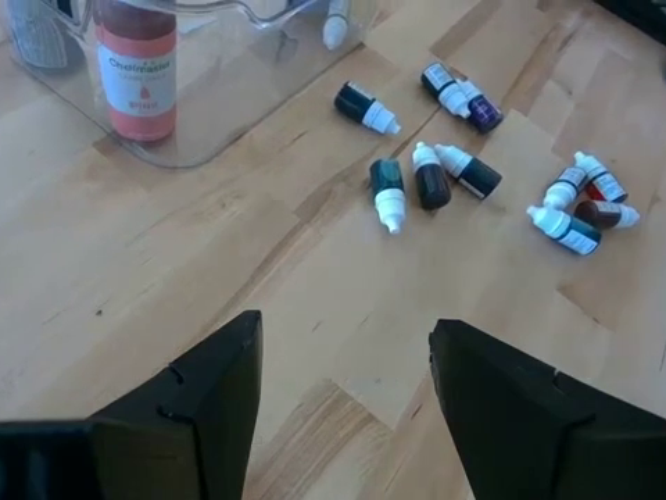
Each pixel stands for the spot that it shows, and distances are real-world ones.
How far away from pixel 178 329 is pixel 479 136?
26.0 centimetres

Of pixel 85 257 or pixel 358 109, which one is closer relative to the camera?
pixel 85 257

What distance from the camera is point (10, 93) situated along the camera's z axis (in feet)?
0.795

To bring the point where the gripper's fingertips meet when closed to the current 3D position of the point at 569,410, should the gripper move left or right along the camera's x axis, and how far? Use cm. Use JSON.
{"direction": "right", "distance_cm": 2.9}

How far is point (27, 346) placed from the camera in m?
0.184

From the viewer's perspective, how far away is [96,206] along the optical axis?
0.737 ft

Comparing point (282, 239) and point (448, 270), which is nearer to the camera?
point (282, 239)

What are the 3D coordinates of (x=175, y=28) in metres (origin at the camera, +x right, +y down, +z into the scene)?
(-0.075, -0.104, 0.208)

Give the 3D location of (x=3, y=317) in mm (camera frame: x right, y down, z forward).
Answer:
(-144, 29, 187)

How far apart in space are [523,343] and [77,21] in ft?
0.924

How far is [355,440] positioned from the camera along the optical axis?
0.675 feet

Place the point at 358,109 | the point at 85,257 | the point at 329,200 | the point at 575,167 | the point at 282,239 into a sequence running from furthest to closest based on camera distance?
the point at 575,167, the point at 358,109, the point at 329,200, the point at 282,239, the point at 85,257

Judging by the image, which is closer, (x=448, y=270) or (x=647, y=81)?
(x=448, y=270)

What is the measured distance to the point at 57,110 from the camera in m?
0.246

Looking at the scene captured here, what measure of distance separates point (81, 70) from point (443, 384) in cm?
27.7

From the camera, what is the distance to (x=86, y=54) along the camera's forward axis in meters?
0.265

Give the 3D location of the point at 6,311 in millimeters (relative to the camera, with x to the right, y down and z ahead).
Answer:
(-143, 27, 188)

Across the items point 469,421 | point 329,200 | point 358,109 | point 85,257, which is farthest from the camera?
point 358,109

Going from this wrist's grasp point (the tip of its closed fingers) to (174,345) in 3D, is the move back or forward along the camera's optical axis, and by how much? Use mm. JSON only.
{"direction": "forward", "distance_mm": 93}

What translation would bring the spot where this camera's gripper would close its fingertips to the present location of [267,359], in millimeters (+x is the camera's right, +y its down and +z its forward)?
(-36, 32, 103)

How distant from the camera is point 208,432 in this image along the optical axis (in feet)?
0.207

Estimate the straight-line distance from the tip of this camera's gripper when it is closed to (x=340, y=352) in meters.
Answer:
0.120

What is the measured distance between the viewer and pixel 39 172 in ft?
0.736

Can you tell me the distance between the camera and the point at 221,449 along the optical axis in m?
0.070

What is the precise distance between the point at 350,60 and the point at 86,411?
29.3cm

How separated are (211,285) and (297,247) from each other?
0.052 metres

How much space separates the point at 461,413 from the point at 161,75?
0.673 ft
